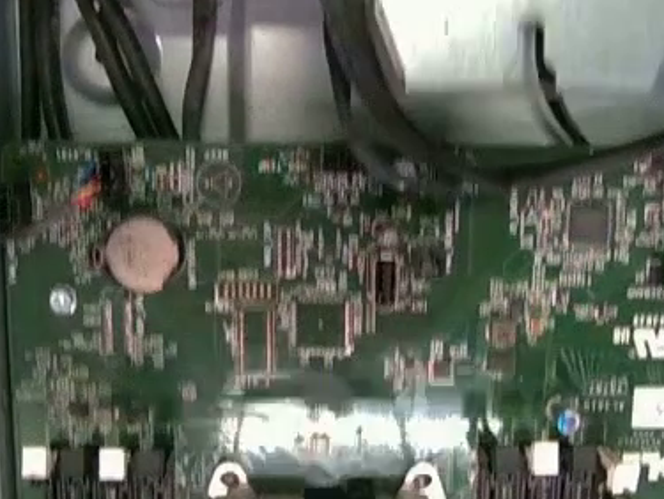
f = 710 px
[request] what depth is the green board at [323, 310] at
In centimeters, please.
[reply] 19.8 cm
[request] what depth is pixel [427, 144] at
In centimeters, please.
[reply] 14.1 cm
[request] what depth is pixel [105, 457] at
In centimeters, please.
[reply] 18.3 cm
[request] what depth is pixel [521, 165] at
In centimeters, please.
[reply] 18.5 cm
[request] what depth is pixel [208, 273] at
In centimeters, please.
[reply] 19.5 cm
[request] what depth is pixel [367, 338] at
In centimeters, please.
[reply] 20.0 cm
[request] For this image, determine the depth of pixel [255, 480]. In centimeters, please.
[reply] 20.5 cm
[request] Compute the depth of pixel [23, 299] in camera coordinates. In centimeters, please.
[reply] 19.4 cm
